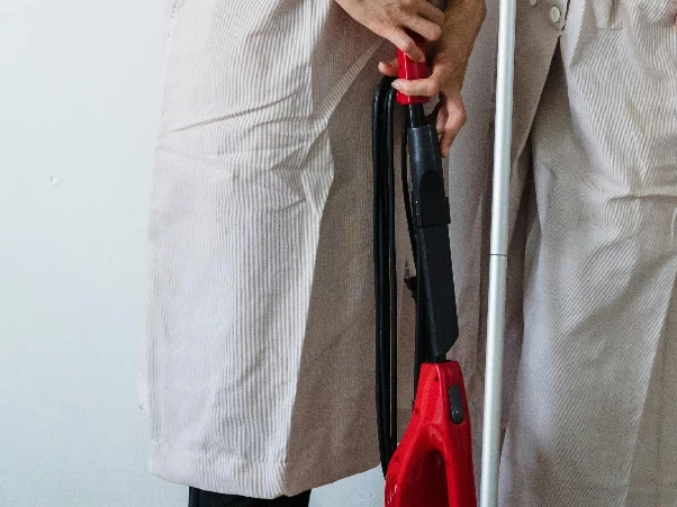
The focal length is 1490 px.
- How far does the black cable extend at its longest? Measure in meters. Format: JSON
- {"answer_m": 0.45}
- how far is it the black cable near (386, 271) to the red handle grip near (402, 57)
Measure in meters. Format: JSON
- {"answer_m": 0.25}
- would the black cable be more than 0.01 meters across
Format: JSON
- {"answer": true}
